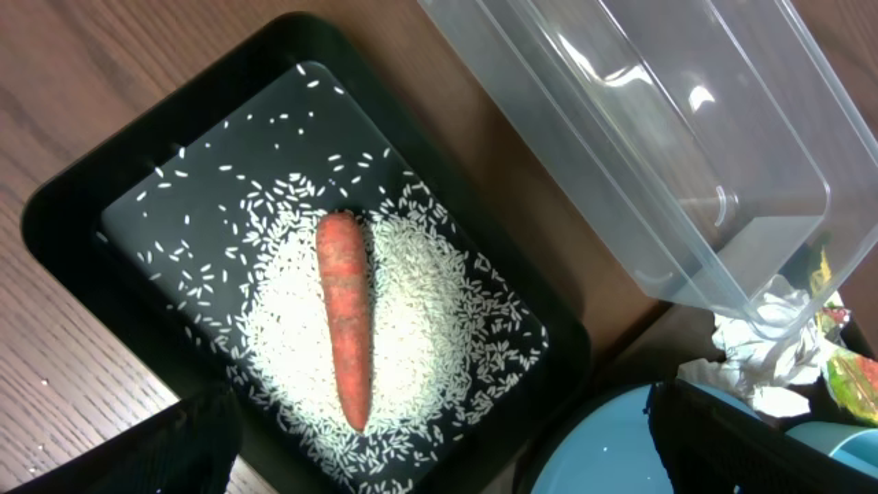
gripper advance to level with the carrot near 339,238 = 15.9cm
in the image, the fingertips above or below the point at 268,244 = below
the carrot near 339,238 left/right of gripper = left
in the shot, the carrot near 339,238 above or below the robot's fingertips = above
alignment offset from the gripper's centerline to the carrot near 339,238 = left: 5.8cm, then down: 3.4cm
